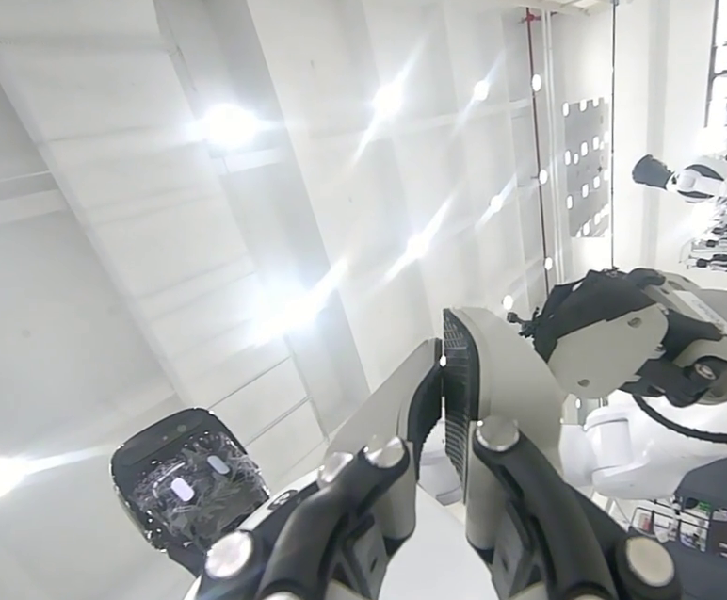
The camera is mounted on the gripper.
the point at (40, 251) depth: 13.6 feet
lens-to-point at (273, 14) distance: 14.7 feet
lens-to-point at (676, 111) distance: 17.0 feet
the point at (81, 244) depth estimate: 14.1 feet
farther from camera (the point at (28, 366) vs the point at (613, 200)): the point at (613, 200)
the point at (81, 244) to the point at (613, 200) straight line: 22.3 feet
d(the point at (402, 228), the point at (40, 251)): 11.5 feet
